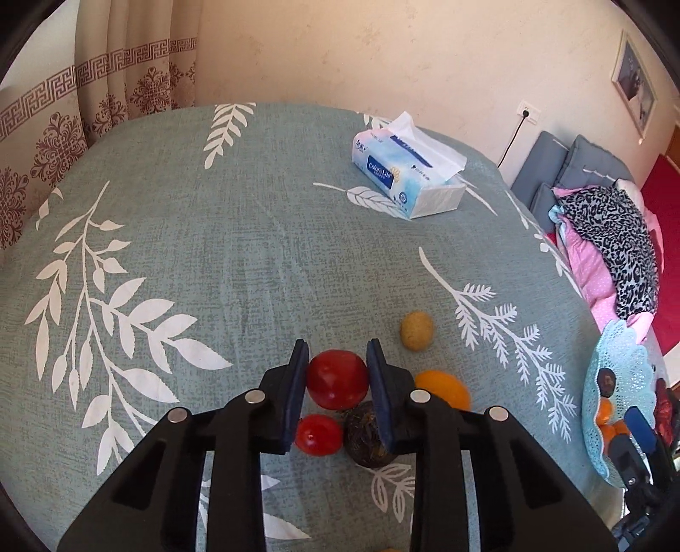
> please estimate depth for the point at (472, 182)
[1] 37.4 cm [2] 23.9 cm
1
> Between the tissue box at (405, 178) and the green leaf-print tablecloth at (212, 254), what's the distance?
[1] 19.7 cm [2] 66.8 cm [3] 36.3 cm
1
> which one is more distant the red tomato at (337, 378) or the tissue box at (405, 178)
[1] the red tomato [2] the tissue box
2
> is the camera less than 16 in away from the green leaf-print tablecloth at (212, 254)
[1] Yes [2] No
1
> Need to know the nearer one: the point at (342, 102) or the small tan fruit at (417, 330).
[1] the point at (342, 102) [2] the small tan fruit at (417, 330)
2
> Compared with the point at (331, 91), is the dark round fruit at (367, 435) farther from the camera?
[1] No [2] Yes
1
